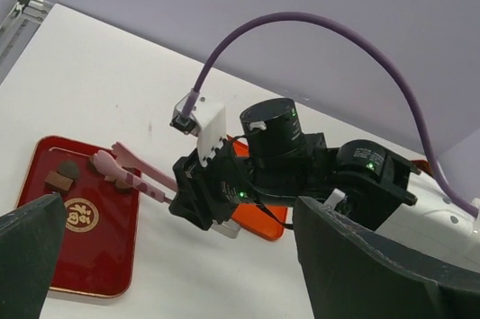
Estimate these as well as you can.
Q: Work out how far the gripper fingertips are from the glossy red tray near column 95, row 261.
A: I'd put it at 42.3 centimetres.
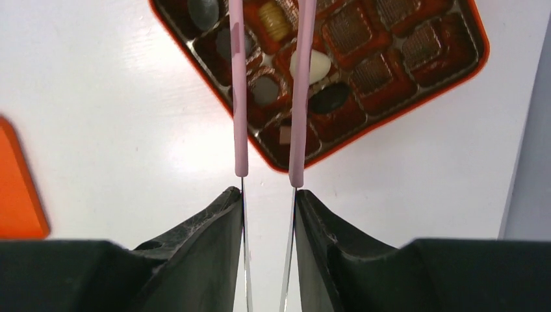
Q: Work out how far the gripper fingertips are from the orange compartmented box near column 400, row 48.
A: I'd put it at 15.2 centimetres.
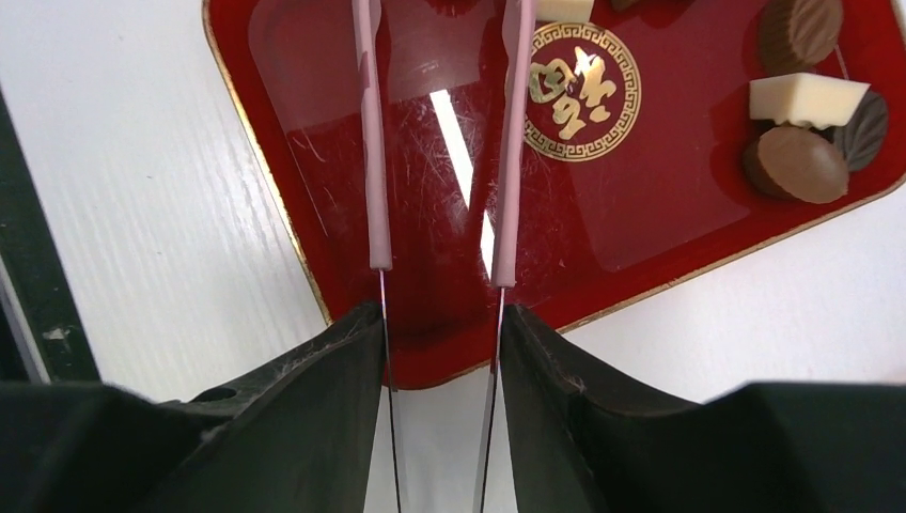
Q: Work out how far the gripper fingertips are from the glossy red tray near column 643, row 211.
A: I'd put it at 9.5 centimetres.
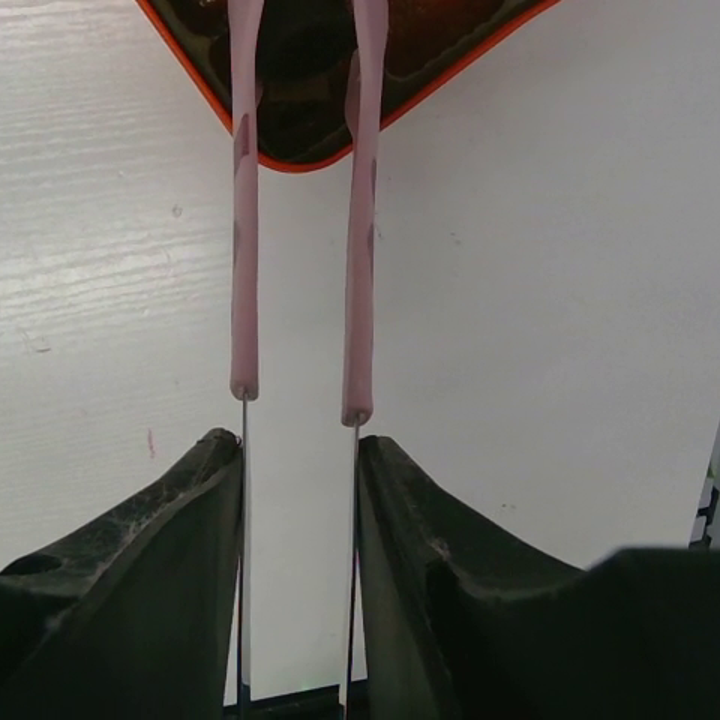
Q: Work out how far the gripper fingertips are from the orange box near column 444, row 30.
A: I'd put it at 13.3 centimetres.
